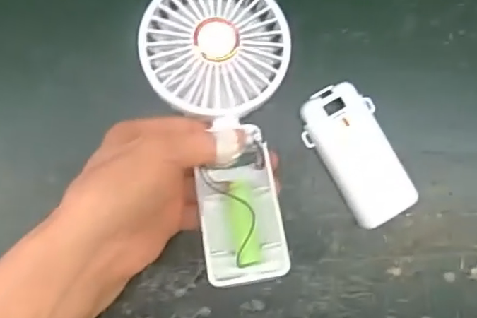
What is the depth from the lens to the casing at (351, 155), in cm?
36.7
